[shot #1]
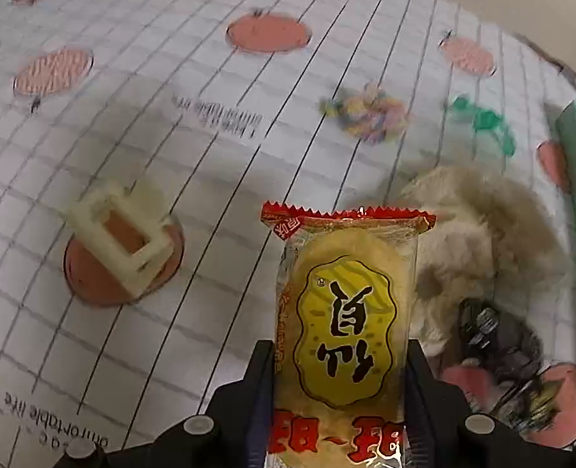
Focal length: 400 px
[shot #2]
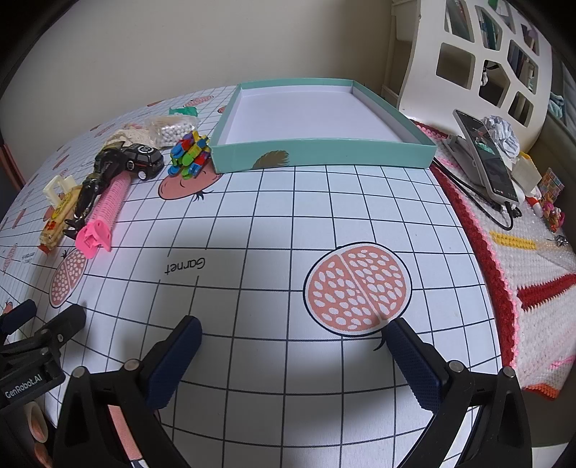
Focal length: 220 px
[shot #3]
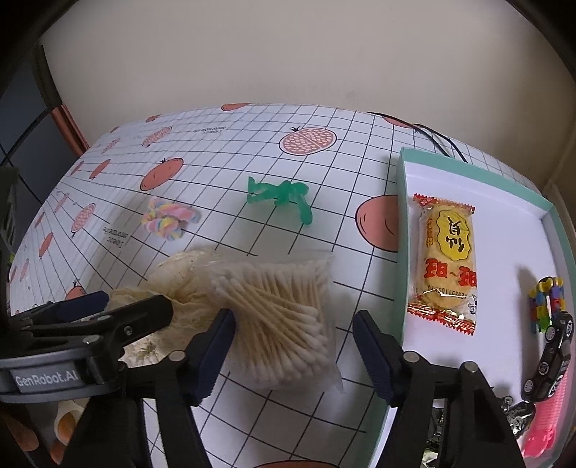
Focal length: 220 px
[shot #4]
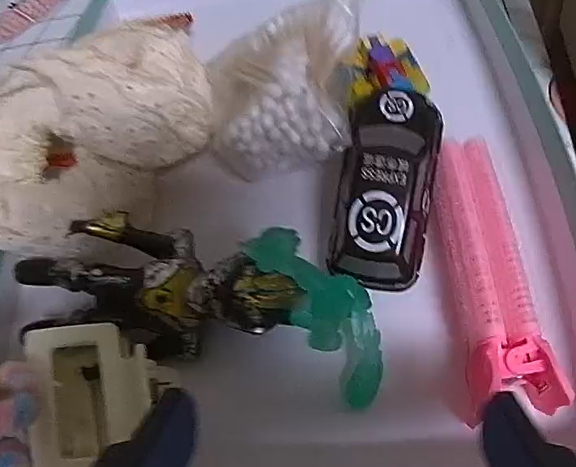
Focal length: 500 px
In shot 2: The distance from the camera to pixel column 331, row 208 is 17 centimeters.
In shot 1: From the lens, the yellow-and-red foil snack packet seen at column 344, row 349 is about 10 centimeters away.
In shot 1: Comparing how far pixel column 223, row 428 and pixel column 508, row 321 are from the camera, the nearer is pixel column 223, row 428.
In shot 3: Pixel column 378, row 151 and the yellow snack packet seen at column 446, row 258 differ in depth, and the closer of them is the yellow snack packet seen at column 446, row 258.
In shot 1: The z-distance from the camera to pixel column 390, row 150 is 26 centimeters.
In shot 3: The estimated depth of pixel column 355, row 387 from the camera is 11 centimeters.
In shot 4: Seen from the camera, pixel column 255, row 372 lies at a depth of 17 centimeters.
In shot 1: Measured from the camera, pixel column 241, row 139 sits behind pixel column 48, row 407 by 9 centimeters.
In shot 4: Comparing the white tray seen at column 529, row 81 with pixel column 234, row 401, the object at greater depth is the white tray seen at column 529, row 81.
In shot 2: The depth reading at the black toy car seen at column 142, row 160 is 18 centimeters.
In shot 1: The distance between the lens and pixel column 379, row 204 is 24 centimeters.
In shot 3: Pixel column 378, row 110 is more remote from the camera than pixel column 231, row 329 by 21 centimeters.
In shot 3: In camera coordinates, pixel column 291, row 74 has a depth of 31 centimeters.
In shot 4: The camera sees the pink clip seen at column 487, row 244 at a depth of 16 centimeters.
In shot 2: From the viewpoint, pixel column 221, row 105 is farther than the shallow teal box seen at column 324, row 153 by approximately 14 centimeters.
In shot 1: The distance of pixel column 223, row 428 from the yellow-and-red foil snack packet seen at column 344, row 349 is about 4 centimeters.
